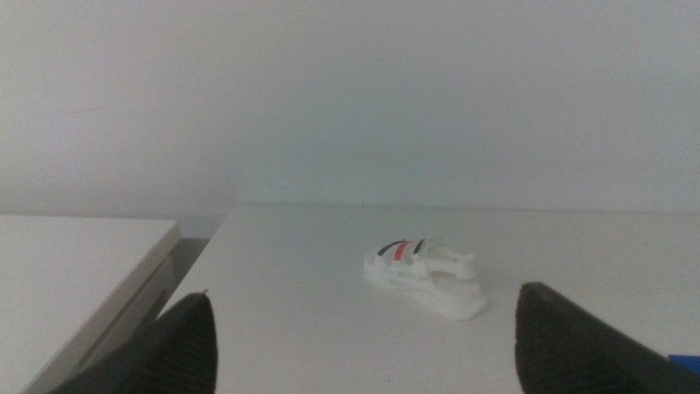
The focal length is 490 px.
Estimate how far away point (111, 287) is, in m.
0.51
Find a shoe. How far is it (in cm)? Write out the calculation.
Position in the image: (427, 278)
Edges: (377, 250), (486, 297)
Apparent size = √((486 - 377)² + (297 - 250)²) = 119 px
Actual size ≈ 11.8 cm
Depth = focal length × actual size / apparent size = 490 × 11.8 / 119 = 48.6 cm
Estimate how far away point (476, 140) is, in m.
0.63
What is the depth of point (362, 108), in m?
0.63
